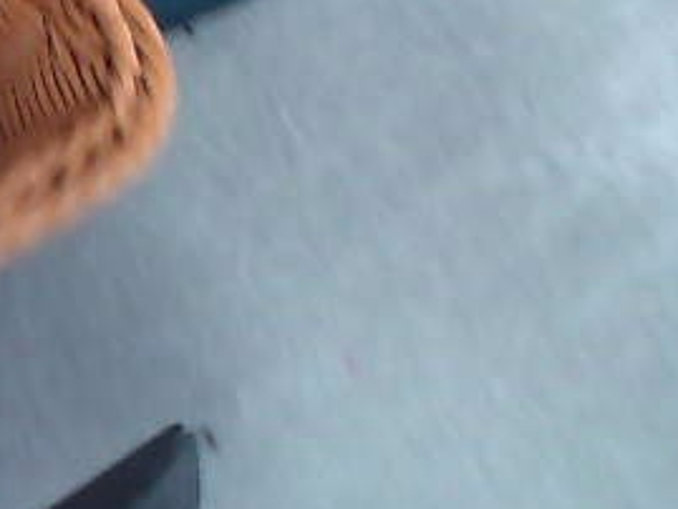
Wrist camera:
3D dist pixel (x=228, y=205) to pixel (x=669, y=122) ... 16 centimetres
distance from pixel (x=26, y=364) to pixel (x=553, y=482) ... 15 centimetres
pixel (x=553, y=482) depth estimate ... 33 centimetres
